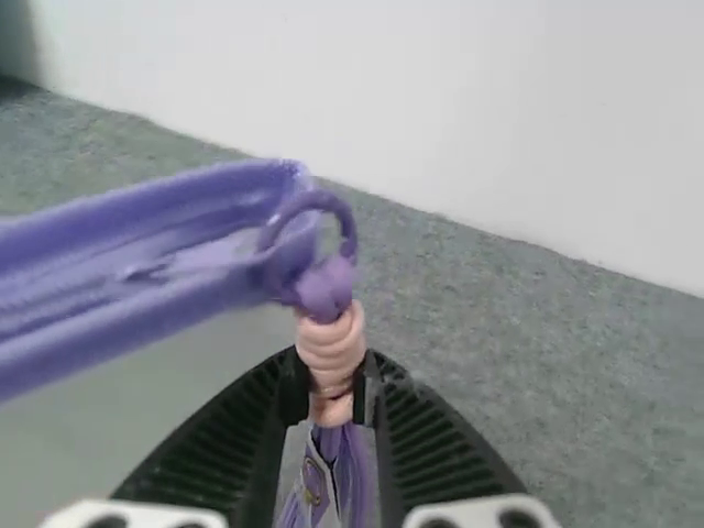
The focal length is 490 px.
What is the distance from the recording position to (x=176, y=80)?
18.51 inches

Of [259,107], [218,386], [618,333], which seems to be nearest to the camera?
[218,386]

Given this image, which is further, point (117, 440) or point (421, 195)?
point (421, 195)

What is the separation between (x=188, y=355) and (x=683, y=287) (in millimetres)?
444

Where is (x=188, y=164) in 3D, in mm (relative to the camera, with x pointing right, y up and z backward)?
(-158, 91, -450)

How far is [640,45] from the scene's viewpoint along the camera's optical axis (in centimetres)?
35.5

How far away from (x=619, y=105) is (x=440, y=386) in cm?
25.6

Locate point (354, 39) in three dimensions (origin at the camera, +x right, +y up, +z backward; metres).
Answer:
(-0.007, 0.184, -0.405)

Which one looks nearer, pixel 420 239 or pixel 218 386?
pixel 218 386

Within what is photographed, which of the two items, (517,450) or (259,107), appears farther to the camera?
(259,107)

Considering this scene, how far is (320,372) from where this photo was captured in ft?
0.364

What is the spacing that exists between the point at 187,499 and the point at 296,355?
0.139 ft

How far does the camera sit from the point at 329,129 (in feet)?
1.511

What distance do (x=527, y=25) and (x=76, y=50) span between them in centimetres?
41.1

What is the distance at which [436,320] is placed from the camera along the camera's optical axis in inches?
14.88

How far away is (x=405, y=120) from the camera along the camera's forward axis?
43.6cm

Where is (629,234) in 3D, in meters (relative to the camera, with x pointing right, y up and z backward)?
(0.241, 0.027, -0.452)

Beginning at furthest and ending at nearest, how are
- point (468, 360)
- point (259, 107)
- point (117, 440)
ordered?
point (259, 107) → point (468, 360) → point (117, 440)

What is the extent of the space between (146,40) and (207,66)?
0.196 ft

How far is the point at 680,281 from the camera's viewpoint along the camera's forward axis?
1.538 ft

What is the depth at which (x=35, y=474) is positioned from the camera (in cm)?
24.8

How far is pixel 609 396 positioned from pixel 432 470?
0.325 meters

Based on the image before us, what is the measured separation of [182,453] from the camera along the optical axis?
0.276 feet
